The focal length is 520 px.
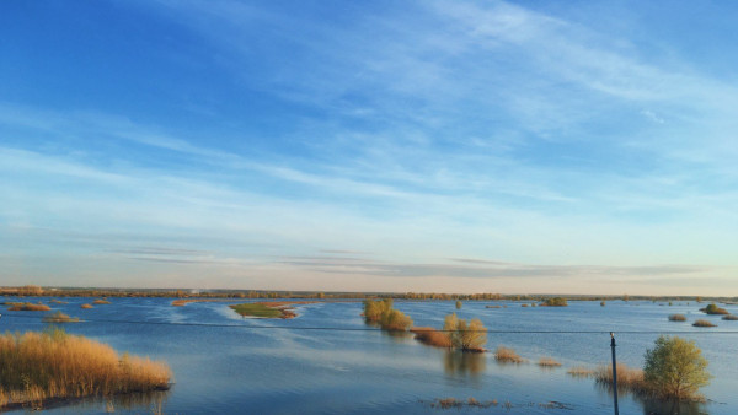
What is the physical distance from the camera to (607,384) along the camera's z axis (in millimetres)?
37625

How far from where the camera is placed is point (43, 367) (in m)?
29.7

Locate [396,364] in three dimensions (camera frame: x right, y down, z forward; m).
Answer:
(2.46, 13.95, 46.12)

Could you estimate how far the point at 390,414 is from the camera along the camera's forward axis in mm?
28984

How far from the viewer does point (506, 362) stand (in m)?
47.2

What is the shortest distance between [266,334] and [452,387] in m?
36.5

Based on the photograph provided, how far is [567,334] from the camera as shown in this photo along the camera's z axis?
2928 inches

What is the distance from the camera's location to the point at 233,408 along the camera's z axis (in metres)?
29.3

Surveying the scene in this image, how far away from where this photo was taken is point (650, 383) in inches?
1368

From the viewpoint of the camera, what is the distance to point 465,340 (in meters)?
55.1

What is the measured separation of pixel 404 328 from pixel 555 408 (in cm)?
4742

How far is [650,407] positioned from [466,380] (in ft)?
40.4

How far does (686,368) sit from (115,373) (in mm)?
35394

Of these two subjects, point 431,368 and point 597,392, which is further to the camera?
point 431,368

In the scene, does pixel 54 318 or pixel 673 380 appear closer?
pixel 673 380

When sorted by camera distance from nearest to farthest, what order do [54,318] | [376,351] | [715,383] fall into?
[715,383]
[376,351]
[54,318]

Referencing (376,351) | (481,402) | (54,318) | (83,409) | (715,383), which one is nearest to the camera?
(83,409)

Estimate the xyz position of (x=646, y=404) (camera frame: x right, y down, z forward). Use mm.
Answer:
(17273, 12294, 32281)

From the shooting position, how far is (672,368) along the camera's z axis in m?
33.3

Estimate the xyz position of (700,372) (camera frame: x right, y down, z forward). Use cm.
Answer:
(2134, 1065, 3338)

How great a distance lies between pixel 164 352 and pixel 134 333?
18865 millimetres

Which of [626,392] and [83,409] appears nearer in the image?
[83,409]

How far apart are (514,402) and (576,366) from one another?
670 inches
